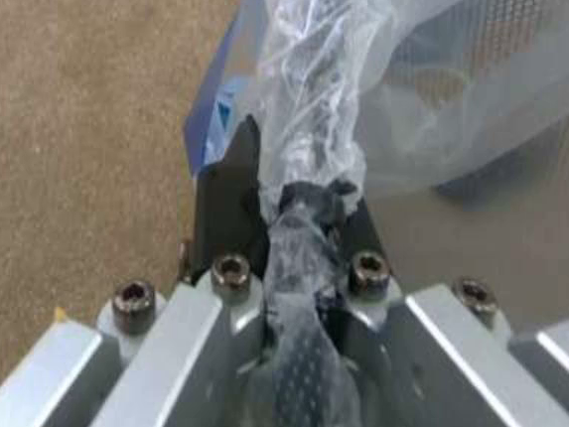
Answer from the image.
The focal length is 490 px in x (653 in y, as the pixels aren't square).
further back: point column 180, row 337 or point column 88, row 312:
point column 88, row 312
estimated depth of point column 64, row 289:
14.7 inches
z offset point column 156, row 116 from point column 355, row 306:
14.3 inches
